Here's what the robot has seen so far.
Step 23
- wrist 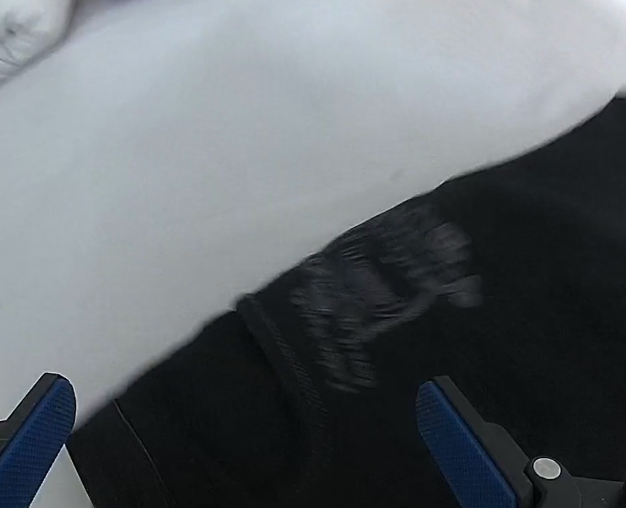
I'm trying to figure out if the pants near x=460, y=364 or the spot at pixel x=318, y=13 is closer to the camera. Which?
Closer: the pants near x=460, y=364
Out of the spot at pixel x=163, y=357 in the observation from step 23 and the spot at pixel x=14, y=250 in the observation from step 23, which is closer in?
The spot at pixel x=163, y=357 in the observation from step 23 is nearer the lens.
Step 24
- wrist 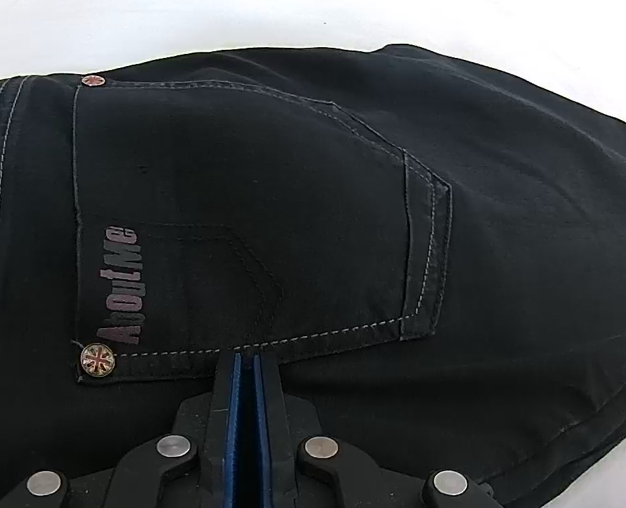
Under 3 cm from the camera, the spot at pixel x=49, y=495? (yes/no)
no
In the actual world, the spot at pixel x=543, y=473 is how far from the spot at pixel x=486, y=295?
I get 7.4 cm.
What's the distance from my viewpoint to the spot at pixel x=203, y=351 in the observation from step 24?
The camera is 11.9 cm from the spot at pixel x=203, y=351 in the observation from step 24.
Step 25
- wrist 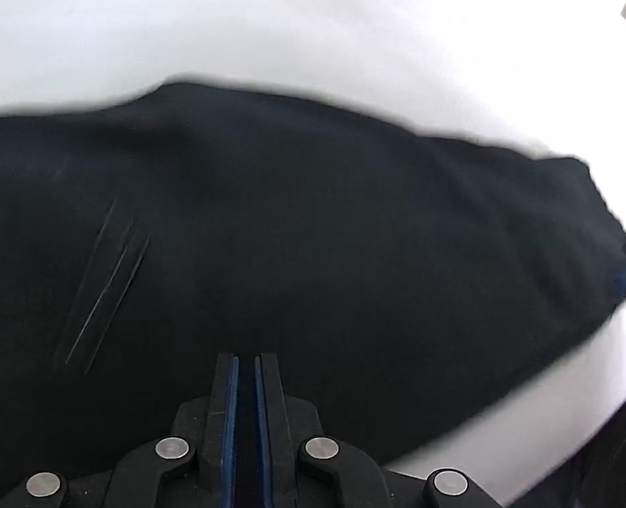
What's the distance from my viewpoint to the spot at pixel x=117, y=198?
Around 16.8 cm.
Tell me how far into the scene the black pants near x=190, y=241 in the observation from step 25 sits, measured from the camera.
Estimated at 16.8 cm.
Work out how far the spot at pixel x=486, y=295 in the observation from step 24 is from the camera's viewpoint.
Estimated at 14.5 cm.
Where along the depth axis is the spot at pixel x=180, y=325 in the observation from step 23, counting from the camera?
I'd say 25.5 cm.
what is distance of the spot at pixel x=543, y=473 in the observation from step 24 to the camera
12.7 cm from the camera.
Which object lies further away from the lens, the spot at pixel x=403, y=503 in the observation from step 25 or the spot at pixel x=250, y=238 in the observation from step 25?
The spot at pixel x=250, y=238 in the observation from step 25 is more distant.
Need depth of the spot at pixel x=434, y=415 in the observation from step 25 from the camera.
I'd estimate 15.6 cm.
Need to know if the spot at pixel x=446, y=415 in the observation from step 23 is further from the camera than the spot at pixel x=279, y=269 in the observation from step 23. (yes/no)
no
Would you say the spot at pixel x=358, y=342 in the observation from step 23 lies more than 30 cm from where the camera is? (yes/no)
no
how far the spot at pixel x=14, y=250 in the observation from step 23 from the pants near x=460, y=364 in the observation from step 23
Estimated: 36.3 cm.
